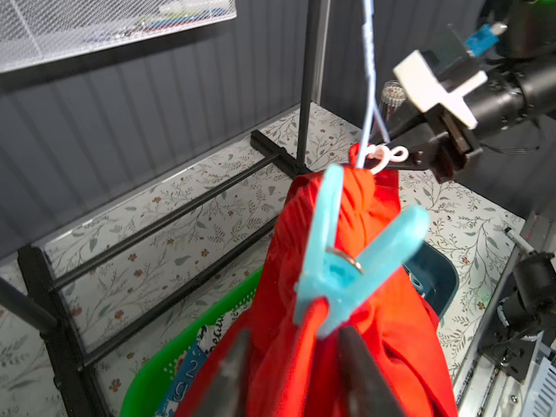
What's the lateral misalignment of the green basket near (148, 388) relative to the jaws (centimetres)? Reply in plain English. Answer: Measured left/right from the fingertips, the green basket sits 18.5 cm left.
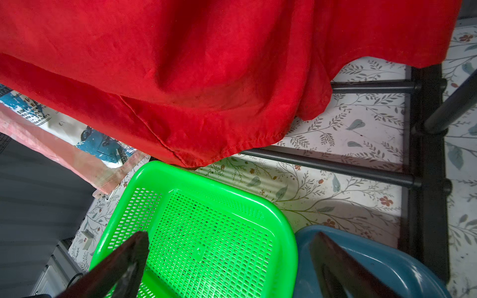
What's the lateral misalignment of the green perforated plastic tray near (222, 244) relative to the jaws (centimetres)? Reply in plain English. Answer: Measured left/right from the fingertips, the green perforated plastic tray sits 1.9 cm left.
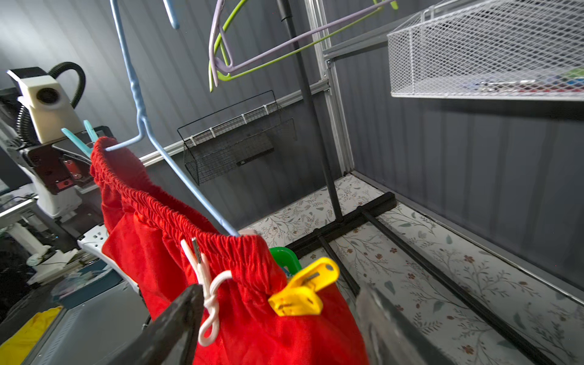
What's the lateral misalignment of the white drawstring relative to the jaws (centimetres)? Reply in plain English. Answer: Measured left/right from the fingertips, the white drawstring sits 6.0 cm left.
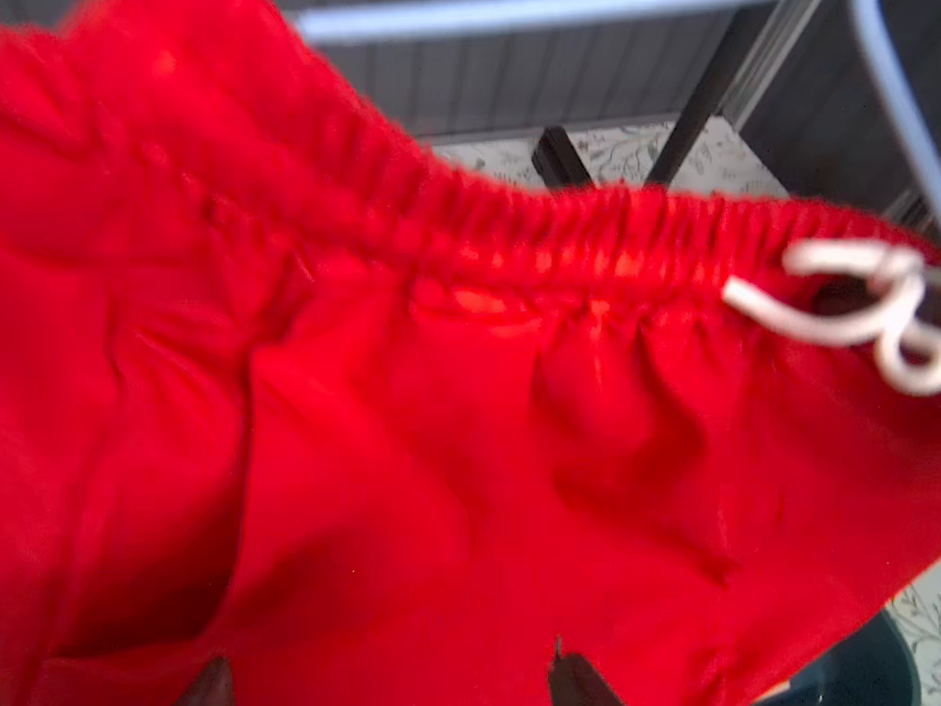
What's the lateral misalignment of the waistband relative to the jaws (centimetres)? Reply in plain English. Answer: Measured left/right from the fingertips, the waistband sits 2.2 cm left.
